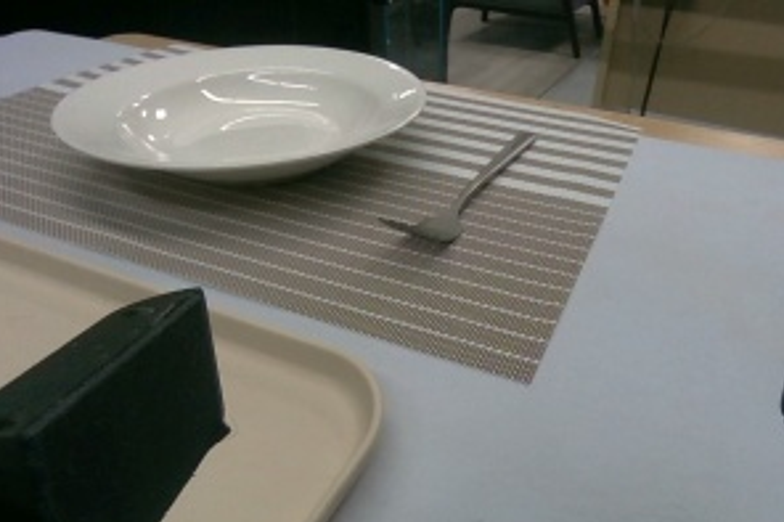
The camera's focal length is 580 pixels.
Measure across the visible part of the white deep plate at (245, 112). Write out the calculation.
Physical size ≈ 20.1 cm
Edges: (54, 128), (421, 101)
Size in pixels = √((421 - 54)² + (128 - 101)²) = 368 px
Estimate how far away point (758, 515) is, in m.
0.175
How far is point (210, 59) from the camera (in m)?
0.411
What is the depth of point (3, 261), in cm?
25.8
